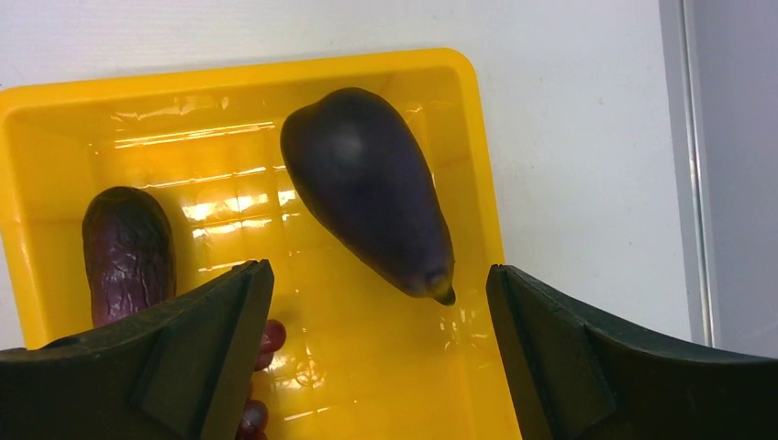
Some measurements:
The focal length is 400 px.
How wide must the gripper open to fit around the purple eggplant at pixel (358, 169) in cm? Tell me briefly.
I'd put it at 6.5 centimeters.
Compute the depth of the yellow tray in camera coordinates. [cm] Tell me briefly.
Looks like 28.0 centimeters.
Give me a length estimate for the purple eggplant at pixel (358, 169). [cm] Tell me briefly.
Maybe 12.9 centimeters.
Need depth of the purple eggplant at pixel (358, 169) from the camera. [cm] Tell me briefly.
Its depth is about 20.5 centimeters.
